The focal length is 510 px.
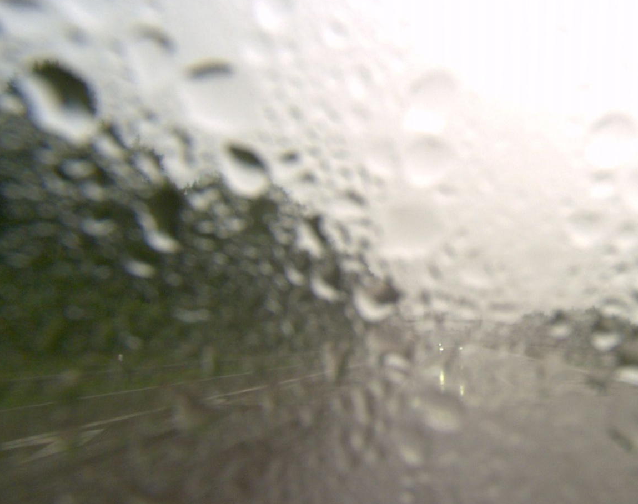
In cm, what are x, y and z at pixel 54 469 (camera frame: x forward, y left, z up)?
(769, 361, -309)

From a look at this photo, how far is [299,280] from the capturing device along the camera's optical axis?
241ft

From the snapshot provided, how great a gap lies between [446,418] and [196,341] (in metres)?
28.0

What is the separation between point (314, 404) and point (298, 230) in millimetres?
53359

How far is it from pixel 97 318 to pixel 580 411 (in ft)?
78.1

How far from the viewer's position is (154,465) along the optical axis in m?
7.41

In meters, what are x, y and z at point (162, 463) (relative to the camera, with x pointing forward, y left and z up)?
(7.50, 2.18, -3.04)

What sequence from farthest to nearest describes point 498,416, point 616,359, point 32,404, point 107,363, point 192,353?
1. point 192,353
2. point 107,363
3. point 616,359
4. point 32,404
5. point 498,416

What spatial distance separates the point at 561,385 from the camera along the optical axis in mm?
13938

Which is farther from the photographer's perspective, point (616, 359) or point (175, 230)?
point (175, 230)

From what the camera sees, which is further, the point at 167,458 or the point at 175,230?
the point at 175,230

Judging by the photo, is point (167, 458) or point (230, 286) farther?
point (230, 286)

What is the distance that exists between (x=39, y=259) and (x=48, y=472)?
111 feet

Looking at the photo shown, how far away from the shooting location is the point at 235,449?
8108 mm

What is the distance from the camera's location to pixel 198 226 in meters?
42.6

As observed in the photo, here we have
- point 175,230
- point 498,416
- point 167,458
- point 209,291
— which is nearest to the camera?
point 167,458

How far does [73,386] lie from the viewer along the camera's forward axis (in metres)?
18.6

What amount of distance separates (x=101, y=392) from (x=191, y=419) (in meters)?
8.87

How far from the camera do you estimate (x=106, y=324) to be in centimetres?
2750

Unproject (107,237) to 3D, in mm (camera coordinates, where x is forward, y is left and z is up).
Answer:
(38101, 13217, 555)

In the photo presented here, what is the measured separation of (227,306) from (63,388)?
28.2m

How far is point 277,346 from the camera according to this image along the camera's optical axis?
156 ft

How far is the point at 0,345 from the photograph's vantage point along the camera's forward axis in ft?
71.6
